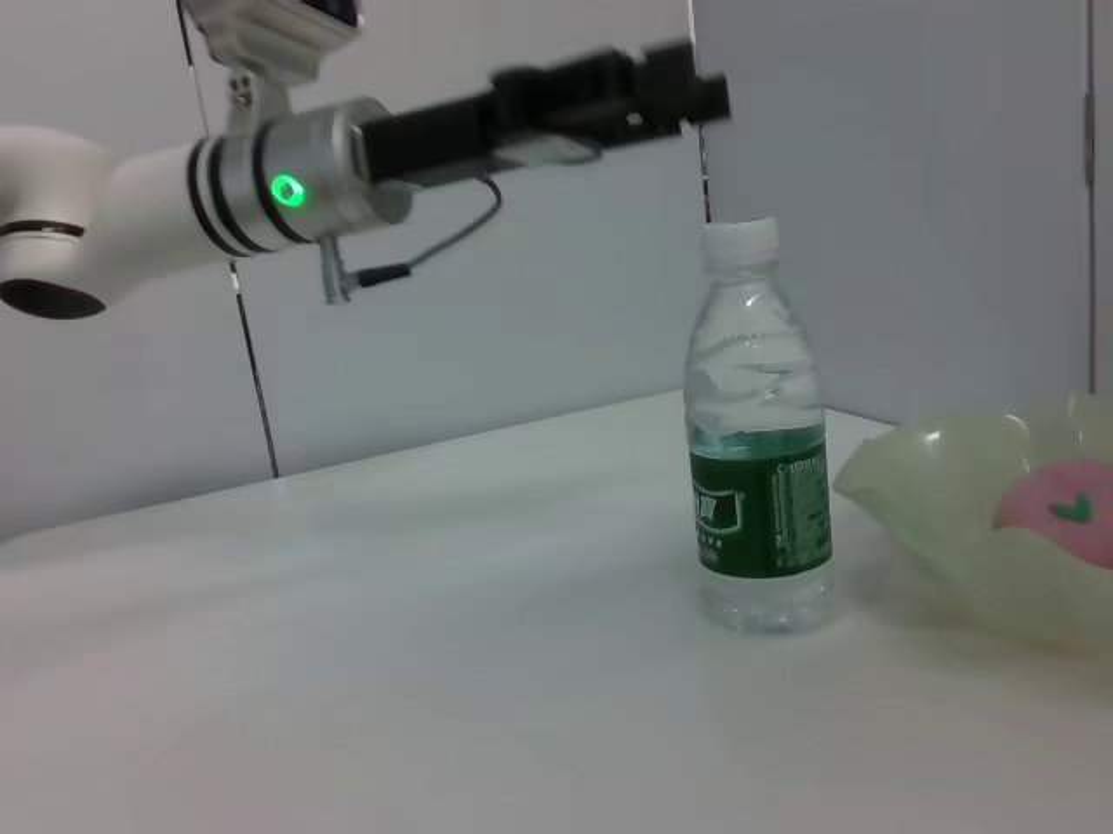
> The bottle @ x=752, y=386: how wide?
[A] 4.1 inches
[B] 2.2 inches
B
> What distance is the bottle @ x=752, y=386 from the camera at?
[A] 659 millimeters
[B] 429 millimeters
B
